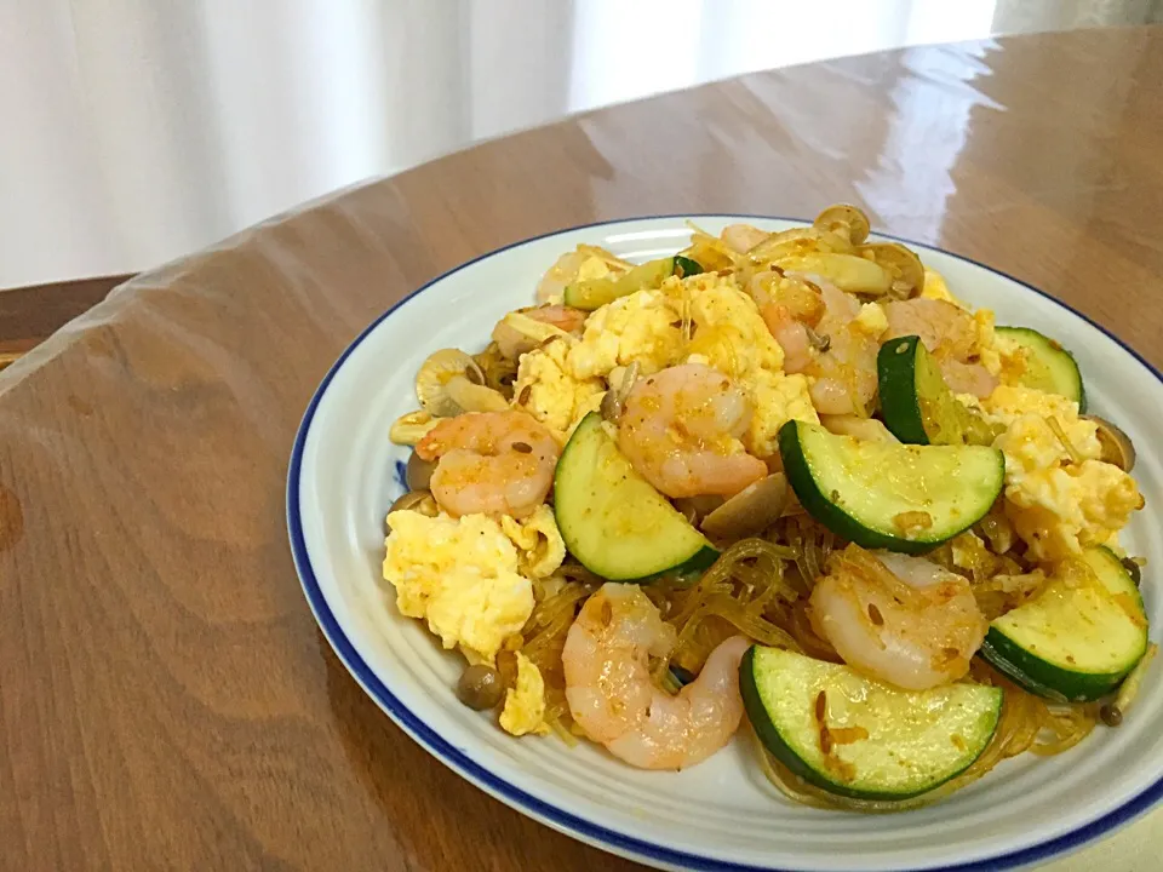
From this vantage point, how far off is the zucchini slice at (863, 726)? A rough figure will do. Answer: 28 centimeters.
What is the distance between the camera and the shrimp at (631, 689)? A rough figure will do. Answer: 29 centimeters.
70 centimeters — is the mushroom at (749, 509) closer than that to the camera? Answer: Yes.
